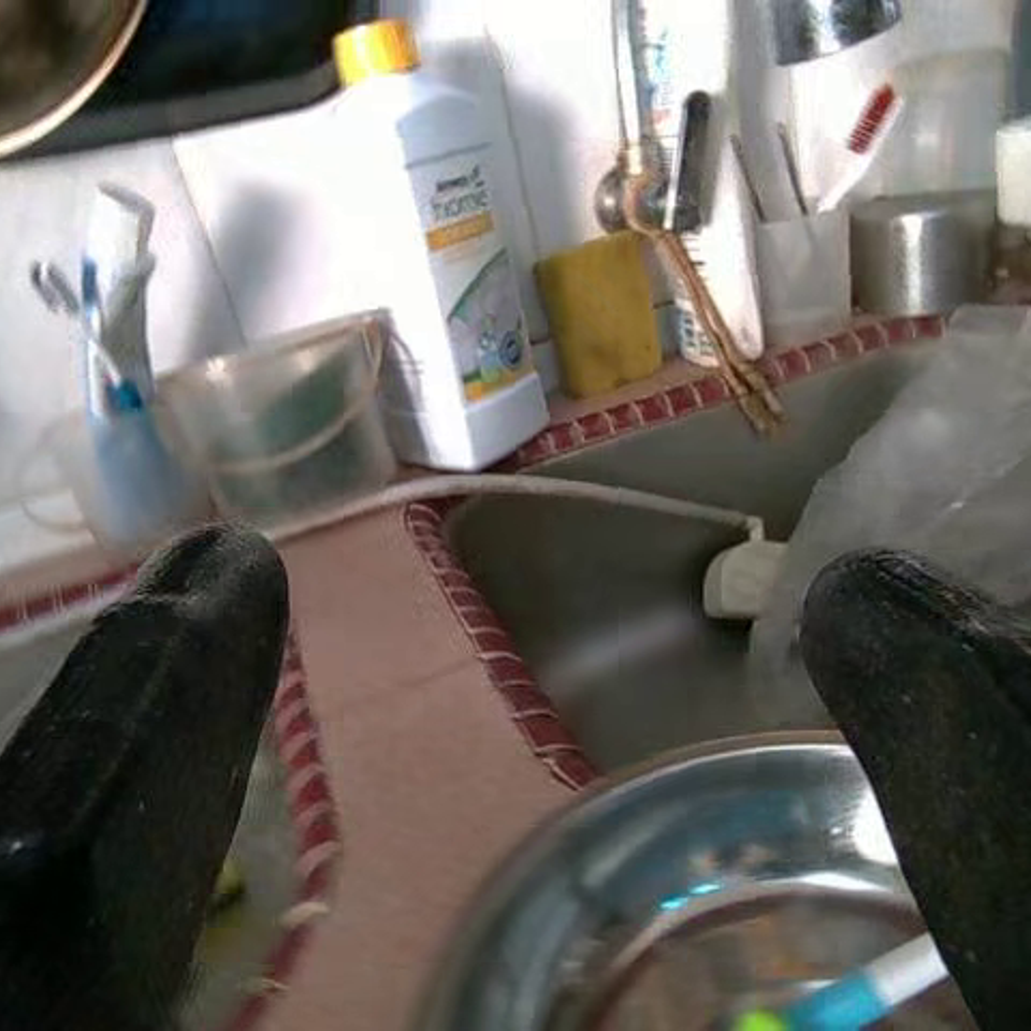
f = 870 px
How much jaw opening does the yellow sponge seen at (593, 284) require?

Maybe 67 millimeters.

